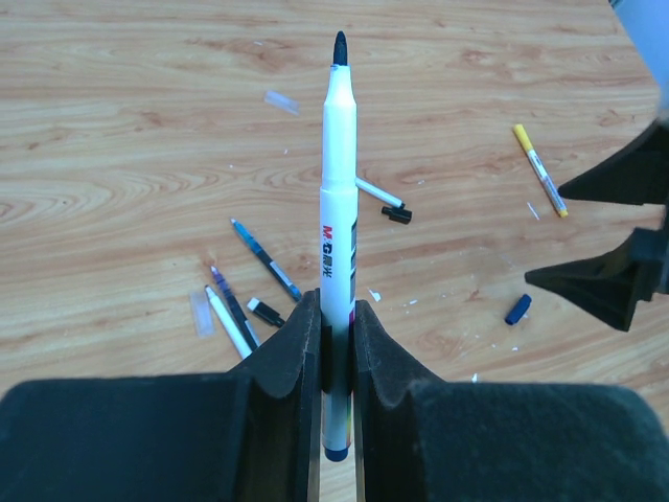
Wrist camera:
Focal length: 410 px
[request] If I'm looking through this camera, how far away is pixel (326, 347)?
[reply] 11.9 cm
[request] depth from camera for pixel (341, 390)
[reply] 12.2 cm
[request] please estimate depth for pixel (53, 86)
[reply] 42.1 cm
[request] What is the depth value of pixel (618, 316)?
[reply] 29.1 cm
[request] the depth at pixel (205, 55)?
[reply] 48.2 cm
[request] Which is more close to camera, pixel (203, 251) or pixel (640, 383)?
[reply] pixel (203, 251)
